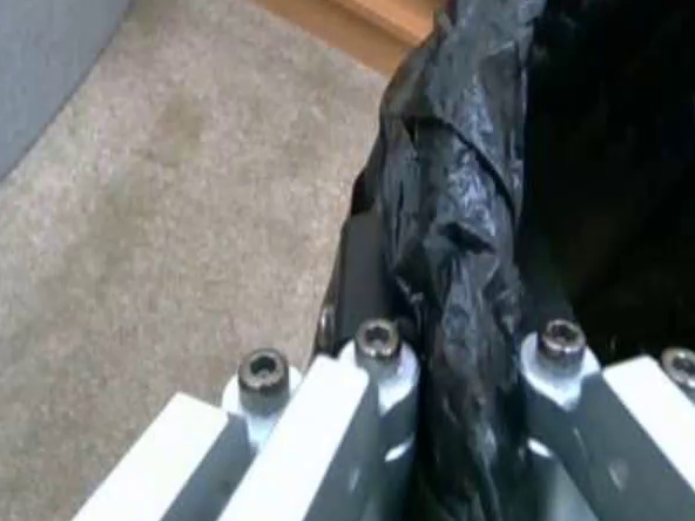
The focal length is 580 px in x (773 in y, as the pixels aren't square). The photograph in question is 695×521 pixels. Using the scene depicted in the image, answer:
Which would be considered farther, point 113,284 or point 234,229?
point 234,229

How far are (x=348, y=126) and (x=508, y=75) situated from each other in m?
0.607

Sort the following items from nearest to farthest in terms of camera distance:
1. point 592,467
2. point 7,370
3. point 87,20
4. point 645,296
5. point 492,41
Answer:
point 592,467
point 492,41
point 645,296
point 7,370
point 87,20

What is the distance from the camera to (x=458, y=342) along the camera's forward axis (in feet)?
0.310

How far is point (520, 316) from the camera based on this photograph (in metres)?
0.100

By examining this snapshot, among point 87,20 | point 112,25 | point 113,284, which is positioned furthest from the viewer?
point 112,25

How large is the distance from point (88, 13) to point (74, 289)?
212 mm

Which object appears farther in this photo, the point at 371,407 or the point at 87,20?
the point at 87,20

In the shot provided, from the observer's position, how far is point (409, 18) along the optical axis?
76.5 cm

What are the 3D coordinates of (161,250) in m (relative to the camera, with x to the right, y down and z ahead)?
(-0.167, -0.008, 0.533)

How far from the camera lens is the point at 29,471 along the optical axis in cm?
41.0

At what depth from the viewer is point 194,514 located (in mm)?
77

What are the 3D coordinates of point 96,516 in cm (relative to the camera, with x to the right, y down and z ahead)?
(-2.9, 2.2, 7.1)

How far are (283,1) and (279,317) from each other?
383 mm

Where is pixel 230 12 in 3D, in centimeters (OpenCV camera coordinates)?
(-15.2, -24.5, 75.0)

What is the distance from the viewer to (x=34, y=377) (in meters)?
0.442

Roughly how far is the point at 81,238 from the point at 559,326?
0.494 m

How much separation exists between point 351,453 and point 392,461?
0.016 meters

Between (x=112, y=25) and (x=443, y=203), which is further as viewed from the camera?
(x=112, y=25)

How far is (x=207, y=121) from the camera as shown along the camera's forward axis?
2.083 feet

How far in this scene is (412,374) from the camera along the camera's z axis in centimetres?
9.6

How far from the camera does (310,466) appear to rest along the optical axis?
0.075m

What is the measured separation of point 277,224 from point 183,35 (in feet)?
0.784
